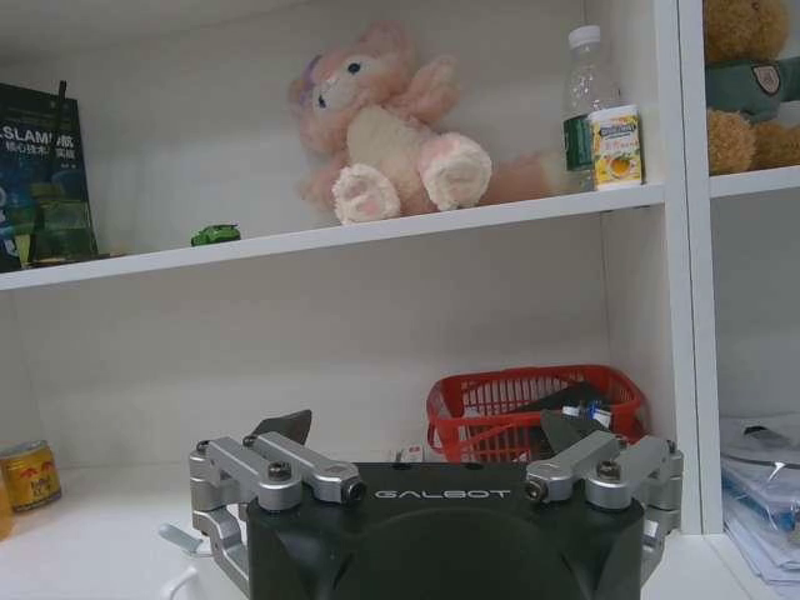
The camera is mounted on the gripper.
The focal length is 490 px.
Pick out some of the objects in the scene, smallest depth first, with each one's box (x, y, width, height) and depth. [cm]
1. yellow white small box: [589, 105, 53, 85], 48.1 cm
2. clear plastic bottle: [564, 25, 57, 166], 52.6 cm
3. brown teddy bear: [704, 0, 96, 175], 54.1 cm
4. red plastic basket: [428, 365, 216, 97], 55.6 cm
5. green toy car: [191, 224, 50, 22], 57.1 cm
6. pink plush toy: [290, 22, 272, 202], 59.8 cm
7. dark book: [0, 84, 98, 187], 65.6 cm
8. gold beverage can: [0, 440, 61, 72], 70.8 cm

